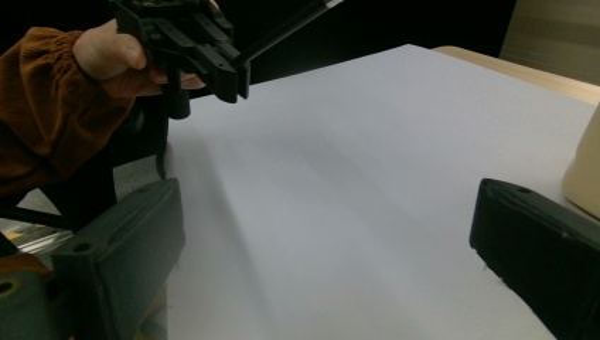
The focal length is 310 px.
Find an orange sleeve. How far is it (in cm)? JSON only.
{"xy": [61, 116], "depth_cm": 28.6}
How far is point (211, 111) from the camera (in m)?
0.49
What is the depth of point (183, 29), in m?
0.24
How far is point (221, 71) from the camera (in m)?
0.19
